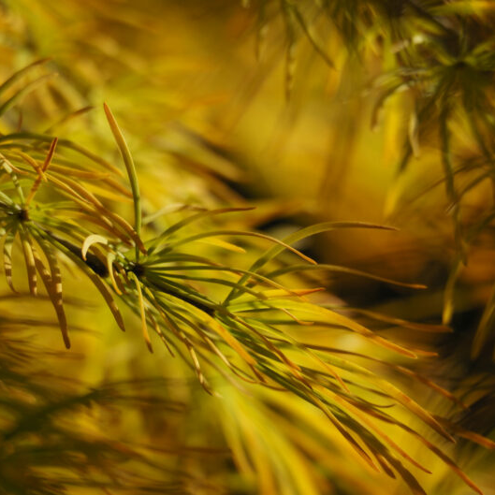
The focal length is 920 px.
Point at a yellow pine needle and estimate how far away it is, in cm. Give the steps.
Position in the image: (141, 311)
Edges: (133, 273), (150, 351)
Span in pixels = sqrt((150 - 133)^2 + (351 - 273)^2) = 80 px
Actual span ≈ 1.8 cm
Depth = focal length * actual span / span in pixels = 920 * 1.8 / 80 = 20.7 cm
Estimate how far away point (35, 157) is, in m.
0.249
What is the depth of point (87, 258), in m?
0.230
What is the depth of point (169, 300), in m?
0.231
